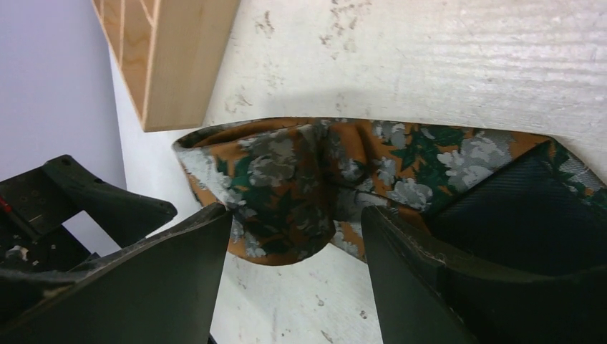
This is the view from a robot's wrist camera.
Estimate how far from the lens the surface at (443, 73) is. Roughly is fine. I'd say 12 centimeters.
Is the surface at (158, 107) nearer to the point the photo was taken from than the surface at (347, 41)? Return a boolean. False
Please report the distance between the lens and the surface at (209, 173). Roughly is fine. I'd estimate 14 centimeters.
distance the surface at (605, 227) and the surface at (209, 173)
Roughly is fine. Around 14 centimeters.
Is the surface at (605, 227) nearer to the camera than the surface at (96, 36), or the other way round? The surface at (605, 227) is closer to the camera.
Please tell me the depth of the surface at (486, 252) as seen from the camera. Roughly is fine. About 11 centimeters.
